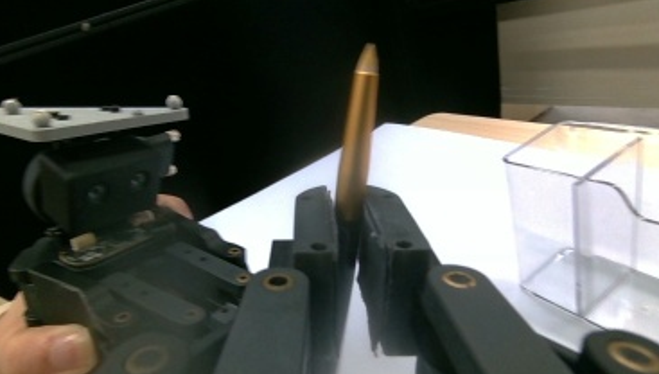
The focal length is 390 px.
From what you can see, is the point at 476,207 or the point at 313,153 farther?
the point at 313,153

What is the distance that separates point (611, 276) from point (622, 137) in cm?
8.0

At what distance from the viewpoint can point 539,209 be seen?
0.229 metres

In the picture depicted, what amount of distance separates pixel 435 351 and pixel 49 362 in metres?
0.132

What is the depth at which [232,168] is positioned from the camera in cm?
133.0

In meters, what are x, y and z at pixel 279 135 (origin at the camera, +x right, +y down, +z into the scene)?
(-0.183, -0.185, 1.405)

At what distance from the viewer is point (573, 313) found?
0.249 m

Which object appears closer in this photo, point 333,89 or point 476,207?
point 476,207

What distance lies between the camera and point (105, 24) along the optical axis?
3.411 feet

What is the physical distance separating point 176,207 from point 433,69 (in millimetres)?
1396

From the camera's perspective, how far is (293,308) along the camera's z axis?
63mm

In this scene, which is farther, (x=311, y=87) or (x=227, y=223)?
(x=311, y=87)

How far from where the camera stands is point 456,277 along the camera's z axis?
0.074 meters

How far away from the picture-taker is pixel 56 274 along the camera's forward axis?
5.39 inches

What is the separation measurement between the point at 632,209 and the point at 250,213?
1.328 ft

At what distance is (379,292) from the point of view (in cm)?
8.3

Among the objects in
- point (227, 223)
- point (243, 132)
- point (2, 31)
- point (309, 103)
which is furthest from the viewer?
point (309, 103)

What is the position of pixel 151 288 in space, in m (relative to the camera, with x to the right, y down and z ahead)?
(-0.065, 0.037, 0.139)

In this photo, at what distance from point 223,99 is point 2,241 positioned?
0.751m

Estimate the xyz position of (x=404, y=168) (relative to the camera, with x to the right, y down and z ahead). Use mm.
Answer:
(94, -23, 494)

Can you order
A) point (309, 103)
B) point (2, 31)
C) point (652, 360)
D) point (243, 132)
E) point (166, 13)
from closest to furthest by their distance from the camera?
1. point (652, 360)
2. point (2, 31)
3. point (166, 13)
4. point (243, 132)
5. point (309, 103)

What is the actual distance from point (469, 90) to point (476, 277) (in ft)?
4.658

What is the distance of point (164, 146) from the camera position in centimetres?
16.9
